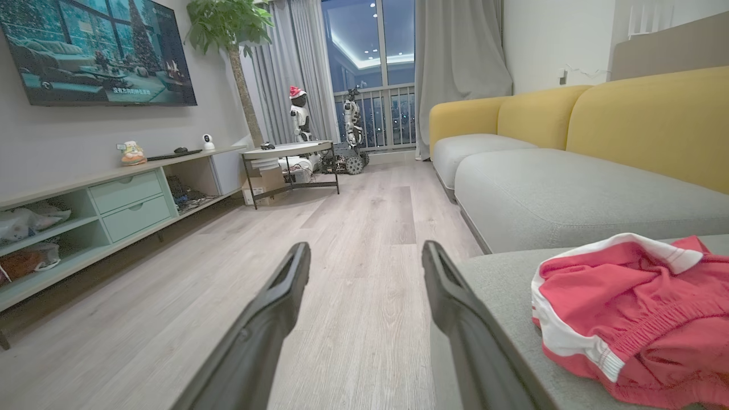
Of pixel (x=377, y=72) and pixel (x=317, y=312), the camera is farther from pixel (x=377, y=72).
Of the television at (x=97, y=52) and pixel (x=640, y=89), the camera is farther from the television at (x=97, y=52).
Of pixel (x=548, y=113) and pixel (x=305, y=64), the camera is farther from pixel (x=305, y=64).
